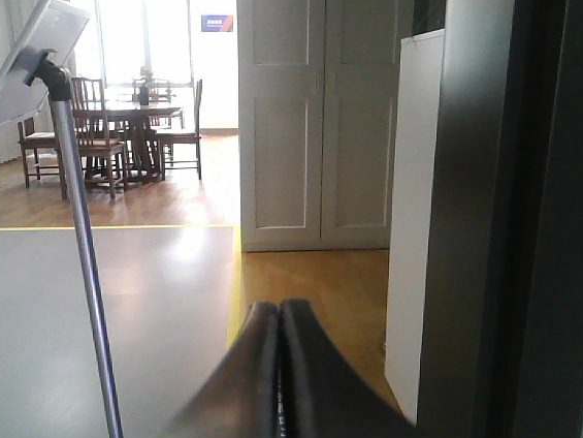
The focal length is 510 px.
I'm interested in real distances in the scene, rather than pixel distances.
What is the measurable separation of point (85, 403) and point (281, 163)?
1.681 metres

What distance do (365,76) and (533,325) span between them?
2704 mm

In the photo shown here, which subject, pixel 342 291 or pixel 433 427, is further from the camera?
pixel 342 291

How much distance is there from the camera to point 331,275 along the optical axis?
8.911 feet

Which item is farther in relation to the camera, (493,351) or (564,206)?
(493,351)

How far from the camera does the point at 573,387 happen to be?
0.951 feet

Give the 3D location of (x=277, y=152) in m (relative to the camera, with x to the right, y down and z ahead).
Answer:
(-0.085, -0.384, 2.929)

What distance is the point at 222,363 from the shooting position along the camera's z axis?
8.7 centimetres

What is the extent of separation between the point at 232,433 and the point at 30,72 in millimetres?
770

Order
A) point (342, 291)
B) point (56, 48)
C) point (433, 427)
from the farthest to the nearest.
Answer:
point (342, 291) → point (56, 48) → point (433, 427)

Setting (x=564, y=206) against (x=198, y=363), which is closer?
(x=564, y=206)

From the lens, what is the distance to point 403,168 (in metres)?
1.585

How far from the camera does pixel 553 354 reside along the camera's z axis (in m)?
0.293

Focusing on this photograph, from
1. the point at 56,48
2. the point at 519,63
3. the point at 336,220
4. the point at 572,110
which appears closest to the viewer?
the point at 572,110

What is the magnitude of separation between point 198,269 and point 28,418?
4.246 ft

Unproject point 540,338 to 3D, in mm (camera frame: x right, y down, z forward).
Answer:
(140, 67, 295)

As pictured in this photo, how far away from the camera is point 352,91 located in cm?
286.2

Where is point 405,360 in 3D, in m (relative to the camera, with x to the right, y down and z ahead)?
(0.350, 0.436, 1.607)

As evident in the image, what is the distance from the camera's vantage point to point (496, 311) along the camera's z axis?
0.330 metres

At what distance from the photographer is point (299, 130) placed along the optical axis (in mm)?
2901

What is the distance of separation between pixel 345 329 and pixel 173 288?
0.932 m

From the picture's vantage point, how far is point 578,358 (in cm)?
28.5

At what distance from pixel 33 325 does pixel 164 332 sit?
594 millimetres
